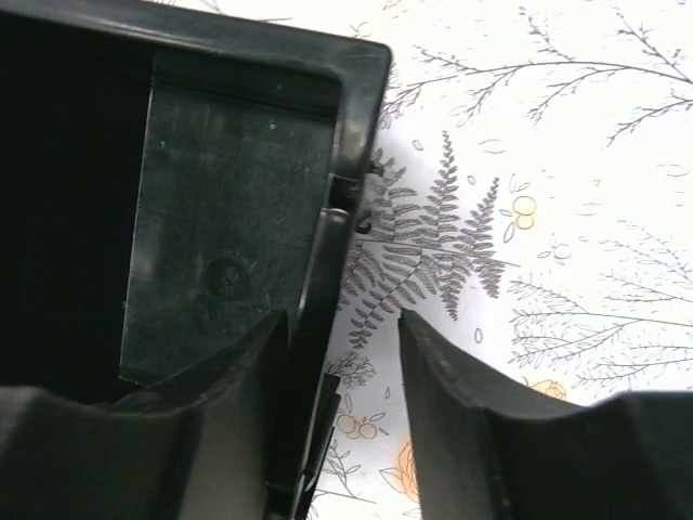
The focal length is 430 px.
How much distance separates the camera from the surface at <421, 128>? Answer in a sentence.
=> Relative to the camera, the surface at <421, 128> sits at a depth of 17.1 cm.
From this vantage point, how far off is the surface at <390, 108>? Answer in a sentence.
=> Relative to the camera, the surface at <390, 108> sits at a depth of 17.2 cm.
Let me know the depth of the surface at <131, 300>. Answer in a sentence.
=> The distance between the lens and the surface at <131, 300> is 20.3 cm.
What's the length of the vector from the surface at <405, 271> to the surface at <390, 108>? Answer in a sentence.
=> The straight-line distance between the surface at <405, 271> and the surface at <390, 108> is 6.7 cm.
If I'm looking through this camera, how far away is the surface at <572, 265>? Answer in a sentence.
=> Relative to the camera, the surface at <572, 265> sits at a depth of 17.1 cm.
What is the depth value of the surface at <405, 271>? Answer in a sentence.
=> The camera is separated from the surface at <405, 271> by 18.2 cm.
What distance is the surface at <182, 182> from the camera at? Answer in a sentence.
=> Looking through the camera, the surface at <182, 182> is about 18.9 cm away.
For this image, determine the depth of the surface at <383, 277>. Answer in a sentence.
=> The range from the camera to the surface at <383, 277> is 18.4 cm.
